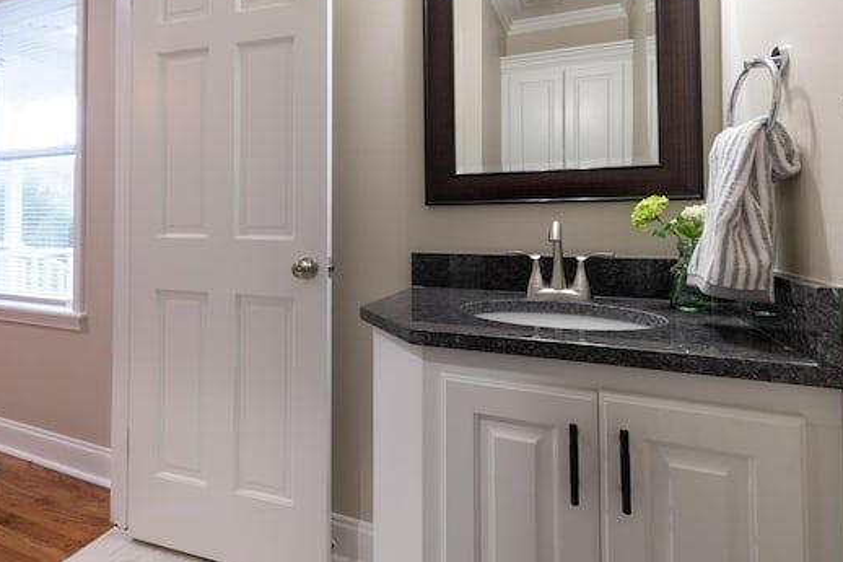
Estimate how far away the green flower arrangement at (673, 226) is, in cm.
115.6
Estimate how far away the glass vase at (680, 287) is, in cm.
113.3
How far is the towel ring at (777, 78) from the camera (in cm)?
88.9
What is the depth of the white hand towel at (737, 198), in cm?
85.3
